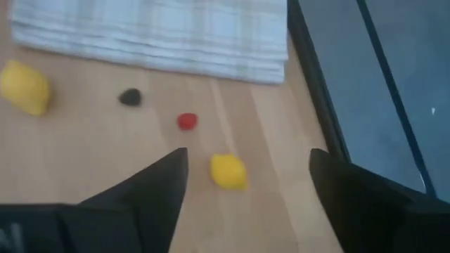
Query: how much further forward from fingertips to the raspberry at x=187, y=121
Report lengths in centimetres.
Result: approx. 18.7 cm
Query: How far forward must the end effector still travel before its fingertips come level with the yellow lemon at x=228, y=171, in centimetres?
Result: approx. 15.5 cm
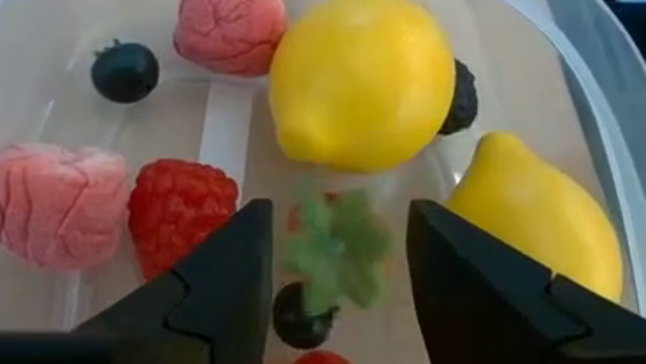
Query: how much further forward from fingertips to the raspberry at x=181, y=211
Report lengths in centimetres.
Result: approx. 1.2 cm
